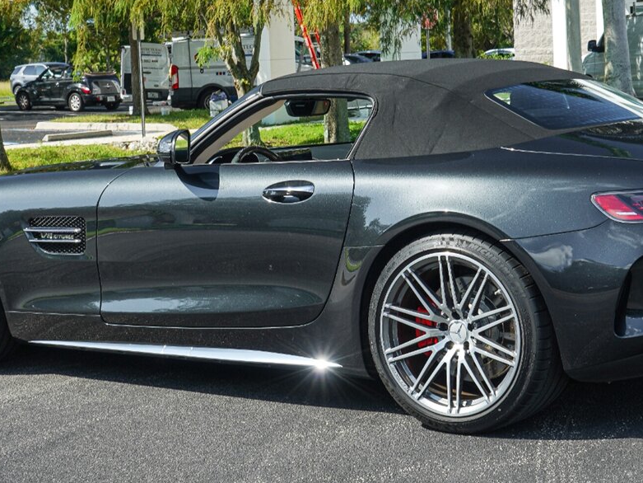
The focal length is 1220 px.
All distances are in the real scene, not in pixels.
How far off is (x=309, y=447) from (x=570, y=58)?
21273 millimetres

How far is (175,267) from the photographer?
5271 millimetres

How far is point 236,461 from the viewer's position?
4485mm

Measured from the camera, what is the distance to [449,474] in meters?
4.21

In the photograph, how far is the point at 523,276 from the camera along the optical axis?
4404mm

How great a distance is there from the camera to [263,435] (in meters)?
4.79

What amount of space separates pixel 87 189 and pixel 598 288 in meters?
2.44

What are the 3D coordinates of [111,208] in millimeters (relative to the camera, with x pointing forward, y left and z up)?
(5435, 925, 144)

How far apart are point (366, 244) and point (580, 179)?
88 centimetres

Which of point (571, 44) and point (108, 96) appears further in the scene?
point (108, 96)

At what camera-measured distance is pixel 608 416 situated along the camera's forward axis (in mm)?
4714

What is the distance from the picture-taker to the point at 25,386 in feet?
18.9

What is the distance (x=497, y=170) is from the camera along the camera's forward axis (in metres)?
4.53

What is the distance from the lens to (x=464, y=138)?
4.75 m

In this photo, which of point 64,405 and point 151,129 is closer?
point 64,405

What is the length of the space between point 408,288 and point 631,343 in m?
0.88

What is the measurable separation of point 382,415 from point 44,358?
2.15m

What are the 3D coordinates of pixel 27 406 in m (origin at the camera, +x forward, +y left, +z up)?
(5.40, 1.28, -0.72)

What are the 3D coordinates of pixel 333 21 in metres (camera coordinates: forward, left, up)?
(16.00, -0.15, 2.88)

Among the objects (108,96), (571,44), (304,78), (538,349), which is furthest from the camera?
(108,96)

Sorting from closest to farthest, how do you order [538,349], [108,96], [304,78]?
[538,349] < [304,78] < [108,96]

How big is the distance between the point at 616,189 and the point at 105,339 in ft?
8.11

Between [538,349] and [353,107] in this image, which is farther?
[353,107]
